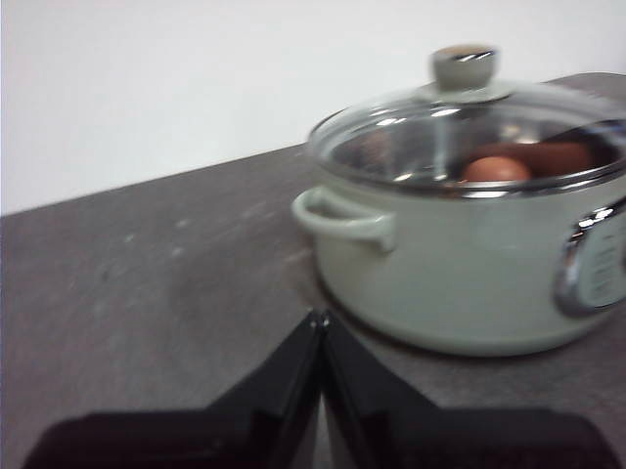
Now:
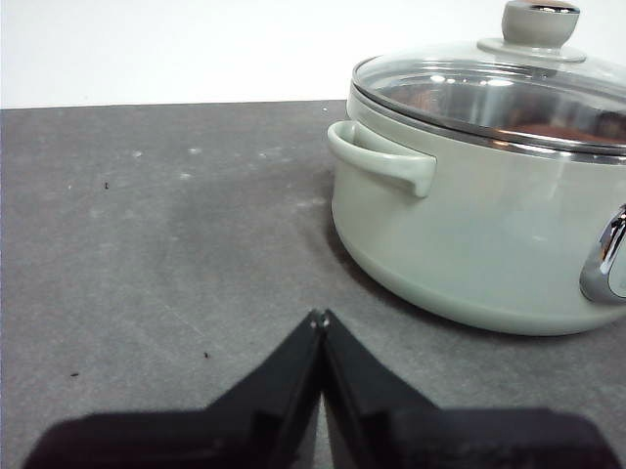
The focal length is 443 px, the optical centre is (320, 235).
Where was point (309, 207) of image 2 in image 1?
[298, 260]
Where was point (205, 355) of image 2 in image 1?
hidden
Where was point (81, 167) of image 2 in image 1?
[79, 262]
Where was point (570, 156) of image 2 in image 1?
[517, 195]
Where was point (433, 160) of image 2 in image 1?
[393, 216]
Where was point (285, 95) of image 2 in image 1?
[260, 148]
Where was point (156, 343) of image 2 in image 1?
hidden
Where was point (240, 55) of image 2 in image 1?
[210, 121]
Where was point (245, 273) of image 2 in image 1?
[248, 341]
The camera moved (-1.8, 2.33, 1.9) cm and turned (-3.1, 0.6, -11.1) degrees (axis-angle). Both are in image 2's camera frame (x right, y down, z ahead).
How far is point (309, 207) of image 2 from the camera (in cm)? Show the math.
Match in image 1: (298, 260)
Lens distortion: small
Without the rotation = (298, 260) rotated by (3.1, -0.6, 11.1) degrees = (291, 231)
Shift in y = 231 - 207 = 24 px
Pixels from centre = 231 - 235 = -4 px
Depth = (focal length · move down - pixels from centre · move ahead) / shift = (443 · 2.33 - (-4) · 1.9) / 24 = (1032.19 - (-7.6)) / 24 = 1039.79 / 24 = 43.3 cm
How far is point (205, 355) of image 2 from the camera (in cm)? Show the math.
Match in image 1: hidden, so can't triangulate
Depth ≈ 27.0 cm
